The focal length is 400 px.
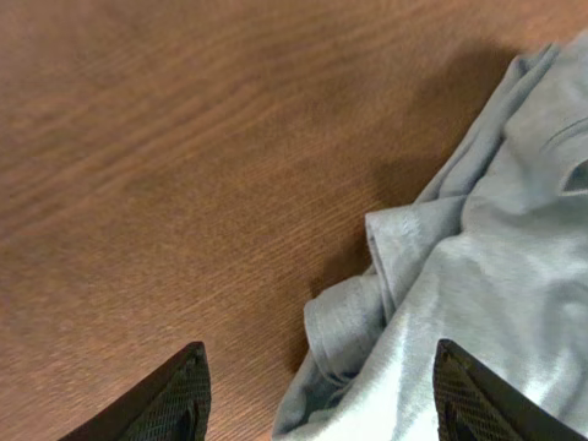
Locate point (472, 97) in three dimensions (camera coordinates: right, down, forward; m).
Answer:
(0.091, -0.063, 0.196)

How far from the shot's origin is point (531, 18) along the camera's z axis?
0.20 metres

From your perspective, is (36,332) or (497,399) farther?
(36,332)

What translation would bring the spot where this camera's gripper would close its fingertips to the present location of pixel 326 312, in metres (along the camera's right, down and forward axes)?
(0.007, 0.005, 0.073)

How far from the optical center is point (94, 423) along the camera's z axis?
0.204 ft

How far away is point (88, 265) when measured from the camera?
186 millimetres

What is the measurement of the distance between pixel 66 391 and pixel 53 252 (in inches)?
2.43

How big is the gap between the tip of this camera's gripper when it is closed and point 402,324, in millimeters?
64

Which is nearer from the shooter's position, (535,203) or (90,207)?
(535,203)

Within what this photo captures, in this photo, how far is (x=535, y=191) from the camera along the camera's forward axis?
0.15 meters

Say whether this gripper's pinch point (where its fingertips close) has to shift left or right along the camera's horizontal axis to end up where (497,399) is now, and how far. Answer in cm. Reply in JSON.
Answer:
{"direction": "right", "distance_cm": 2.7}

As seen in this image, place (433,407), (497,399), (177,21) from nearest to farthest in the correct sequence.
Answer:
(497,399)
(433,407)
(177,21)

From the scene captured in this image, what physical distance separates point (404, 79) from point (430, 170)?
1.89 inches

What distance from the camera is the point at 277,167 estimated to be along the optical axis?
192mm

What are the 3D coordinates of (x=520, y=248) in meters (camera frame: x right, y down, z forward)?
(0.088, 0.011, 0.147)

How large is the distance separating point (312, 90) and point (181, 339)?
133mm

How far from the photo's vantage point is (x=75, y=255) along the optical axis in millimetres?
186

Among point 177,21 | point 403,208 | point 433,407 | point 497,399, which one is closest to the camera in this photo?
point 497,399

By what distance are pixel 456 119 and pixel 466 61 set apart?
0.03 meters

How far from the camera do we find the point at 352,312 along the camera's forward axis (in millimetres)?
163

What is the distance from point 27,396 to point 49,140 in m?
0.11

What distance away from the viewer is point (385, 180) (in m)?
0.19

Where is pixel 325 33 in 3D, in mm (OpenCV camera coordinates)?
(16, -92, 196)

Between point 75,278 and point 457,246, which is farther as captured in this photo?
point 75,278

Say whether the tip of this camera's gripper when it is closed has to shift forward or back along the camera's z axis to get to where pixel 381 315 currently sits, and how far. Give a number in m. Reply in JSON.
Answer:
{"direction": "forward", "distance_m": 0.065}

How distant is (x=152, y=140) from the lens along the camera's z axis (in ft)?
0.62

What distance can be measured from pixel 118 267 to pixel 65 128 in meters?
0.07
